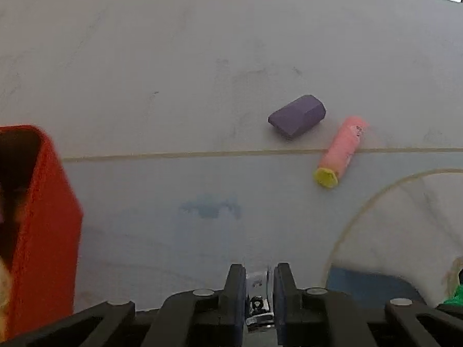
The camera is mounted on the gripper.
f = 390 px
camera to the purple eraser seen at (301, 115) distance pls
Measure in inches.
10.2 inches
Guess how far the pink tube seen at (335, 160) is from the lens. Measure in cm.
23.9 centimeters
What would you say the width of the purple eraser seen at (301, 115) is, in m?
0.023 meters
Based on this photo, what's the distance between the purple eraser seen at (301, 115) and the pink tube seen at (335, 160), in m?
0.041 meters
